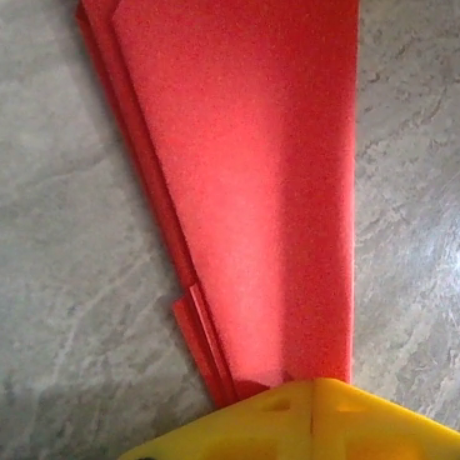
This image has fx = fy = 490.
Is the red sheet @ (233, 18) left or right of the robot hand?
left
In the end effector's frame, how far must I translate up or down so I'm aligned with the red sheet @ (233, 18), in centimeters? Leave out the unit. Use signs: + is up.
6.8
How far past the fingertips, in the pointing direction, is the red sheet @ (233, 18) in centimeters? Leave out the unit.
1.2
